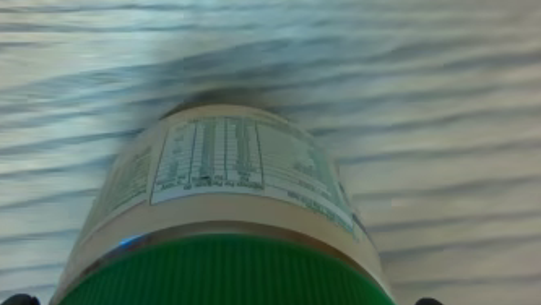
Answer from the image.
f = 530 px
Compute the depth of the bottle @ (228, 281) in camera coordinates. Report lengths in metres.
About 0.069 m.

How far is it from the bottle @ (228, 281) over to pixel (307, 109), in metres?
Estimated: 0.093 m.

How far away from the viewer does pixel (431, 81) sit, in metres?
The camera is 0.158 m from pixel (431, 81).

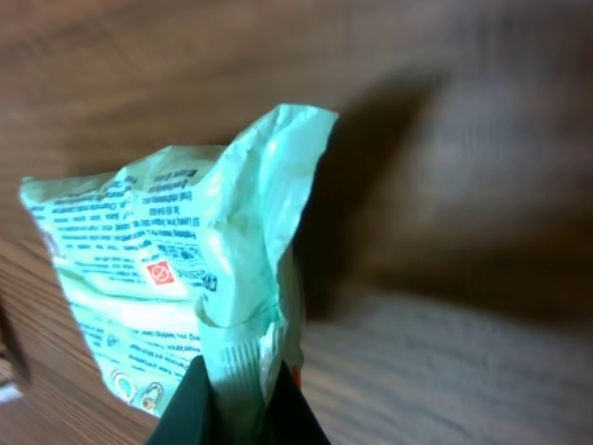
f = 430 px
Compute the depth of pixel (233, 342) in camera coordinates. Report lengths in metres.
About 0.070 m.

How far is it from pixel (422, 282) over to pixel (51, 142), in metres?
Estimated: 0.143 m.

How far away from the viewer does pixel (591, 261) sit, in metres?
The camera is 0.088 m from pixel (591, 261).

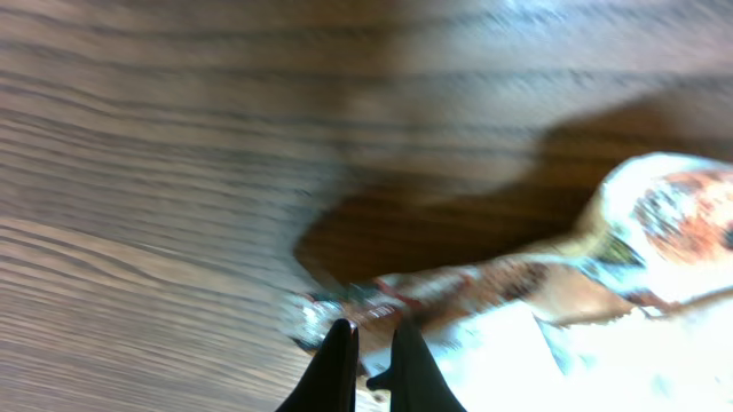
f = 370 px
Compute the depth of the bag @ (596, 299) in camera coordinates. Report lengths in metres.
About 0.106 m.

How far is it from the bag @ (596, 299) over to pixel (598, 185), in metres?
Estimated: 0.033 m.

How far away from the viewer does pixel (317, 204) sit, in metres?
The camera is 0.119 m from pixel (317, 204).

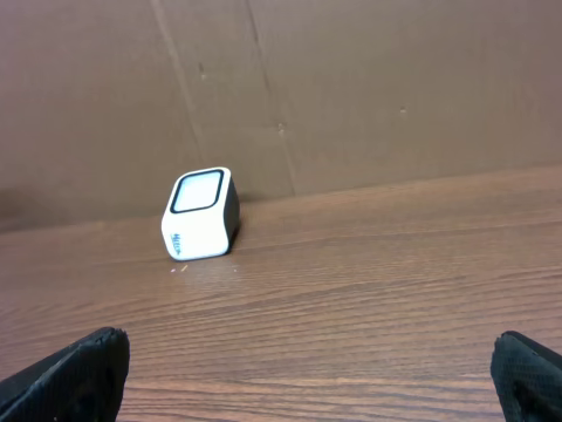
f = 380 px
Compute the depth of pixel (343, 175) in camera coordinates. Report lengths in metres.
About 0.623 m.

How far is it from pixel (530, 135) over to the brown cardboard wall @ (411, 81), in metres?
Estimated: 0.193 m.

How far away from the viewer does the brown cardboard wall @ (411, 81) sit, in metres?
The camera is 0.531 m from the brown cardboard wall @ (411, 81).

